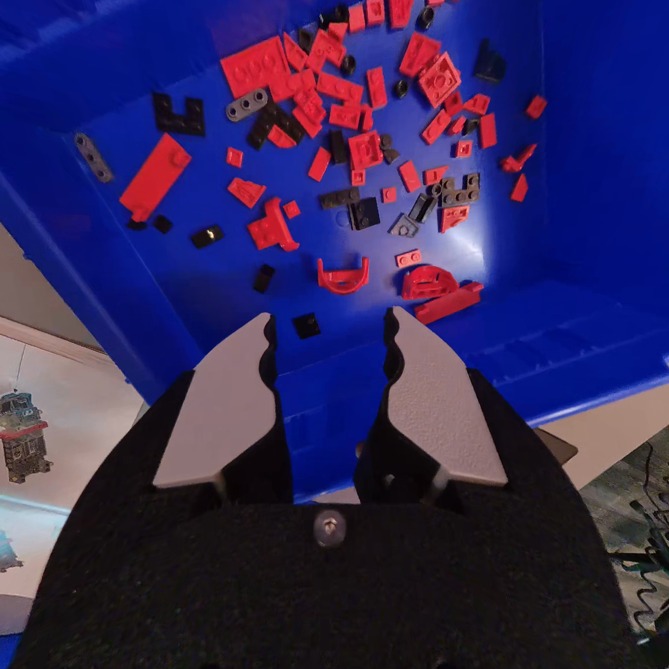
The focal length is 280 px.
(1) From the camera's point of view, is the spot at pixel x=239, y=338 or the spot at pixel x=653, y=232 farther away?
A: the spot at pixel x=653, y=232 B: the spot at pixel x=239, y=338
Solution: A
(2) Say how far the bin at x=597, y=108 is from the spot at pixel x=479, y=378.
A: 611 millimeters B: 312 millimeters C: 1196 millimeters D: 160 millimeters
Solution: D
(3) For the spot at pixel x=479, y=378 and the bin at x=597, y=108, which is farther from the camera?
A: the spot at pixel x=479, y=378 B: the bin at x=597, y=108
Solution: B
(4) Which one is more distant from the lens: the spot at pixel x=396, y=356 or the spot at pixel x=489, y=332?
A: the spot at pixel x=489, y=332 B: the spot at pixel x=396, y=356
Solution: A
(5) distance from camera to the spot at pixel x=18, y=526?
A: 280 millimeters B: 66 millimeters C: 136 millimeters D: 579 millimeters
Solution: A
(6) Tell me the distance from the viewpoint to the spot at pixel x=139, y=133.
A: 326 millimeters B: 699 millimeters C: 152 millimeters D: 1497 millimeters
Solution: C
(7) Tell me how far it is between the spot at pixel x=239, y=338 and the spot at pixel x=653, y=232.
A: 200 millimeters B: 423 millimeters
Solution: A
